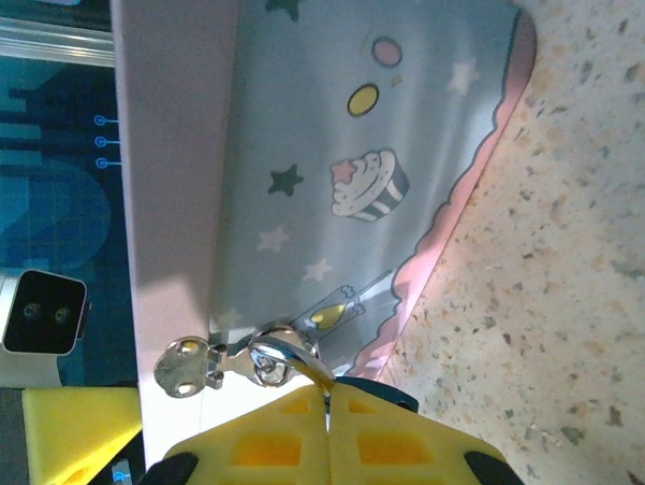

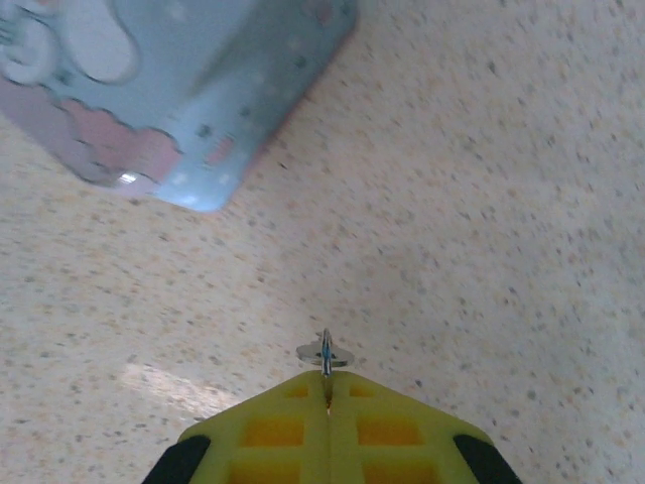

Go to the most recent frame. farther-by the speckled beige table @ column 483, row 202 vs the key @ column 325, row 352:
8.5 cm
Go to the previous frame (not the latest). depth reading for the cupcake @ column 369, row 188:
8.6 cm
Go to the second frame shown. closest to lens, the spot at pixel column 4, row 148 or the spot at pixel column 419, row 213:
the spot at pixel column 419, row 213
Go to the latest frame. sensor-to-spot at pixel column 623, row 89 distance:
16.8 cm
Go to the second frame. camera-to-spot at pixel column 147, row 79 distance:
11.7 cm
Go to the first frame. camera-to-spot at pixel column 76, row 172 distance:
68.3 cm
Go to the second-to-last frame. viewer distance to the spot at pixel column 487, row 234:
9.5 cm
